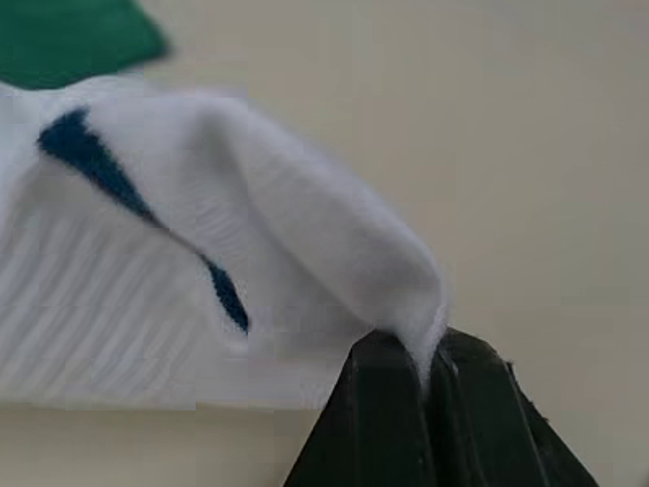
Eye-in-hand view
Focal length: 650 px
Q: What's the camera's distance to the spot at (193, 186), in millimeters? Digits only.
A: 90
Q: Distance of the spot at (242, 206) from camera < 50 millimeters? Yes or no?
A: No
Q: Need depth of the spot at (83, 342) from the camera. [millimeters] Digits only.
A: 111
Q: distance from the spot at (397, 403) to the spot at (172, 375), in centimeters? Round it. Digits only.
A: 6
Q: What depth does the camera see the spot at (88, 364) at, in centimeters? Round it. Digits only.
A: 11
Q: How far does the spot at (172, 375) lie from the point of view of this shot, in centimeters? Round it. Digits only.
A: 11
